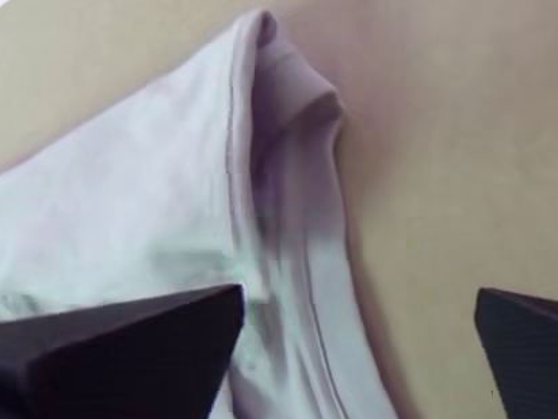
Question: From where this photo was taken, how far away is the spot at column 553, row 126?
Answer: 14.8 cm

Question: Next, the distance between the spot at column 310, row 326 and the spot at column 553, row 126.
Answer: 11.9 cm

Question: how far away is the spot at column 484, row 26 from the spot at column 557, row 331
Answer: 13.7 cm

